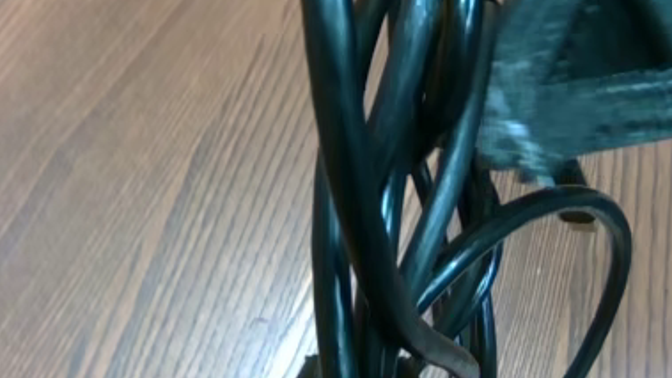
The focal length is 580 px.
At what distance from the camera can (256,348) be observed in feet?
1.192

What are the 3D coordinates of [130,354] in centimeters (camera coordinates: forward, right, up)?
(36.9, -12.8, -10.3)

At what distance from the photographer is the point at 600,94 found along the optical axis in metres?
0.103

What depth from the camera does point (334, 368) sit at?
0.078 meters

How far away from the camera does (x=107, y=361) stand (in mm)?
369

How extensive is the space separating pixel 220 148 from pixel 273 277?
0.370ft

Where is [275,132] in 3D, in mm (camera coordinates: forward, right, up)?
(440, -45, 43)

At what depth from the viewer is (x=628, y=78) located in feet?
0.355

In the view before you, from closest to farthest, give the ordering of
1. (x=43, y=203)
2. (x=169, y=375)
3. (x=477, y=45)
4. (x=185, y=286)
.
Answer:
(x=477, y=45), (x=169, y=375), (x=185, y=286), (x=43, y=203)

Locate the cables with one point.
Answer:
(332, 130)

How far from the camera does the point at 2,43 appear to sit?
0.508 m

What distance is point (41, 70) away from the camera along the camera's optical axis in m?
0.490

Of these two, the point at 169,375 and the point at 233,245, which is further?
the point at 233,245

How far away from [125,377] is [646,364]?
1.043ft

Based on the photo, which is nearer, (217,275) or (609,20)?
(609,20)

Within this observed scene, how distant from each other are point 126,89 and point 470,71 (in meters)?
0.432

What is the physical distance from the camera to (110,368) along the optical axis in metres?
0.366

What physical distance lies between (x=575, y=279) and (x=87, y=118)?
1.246ft
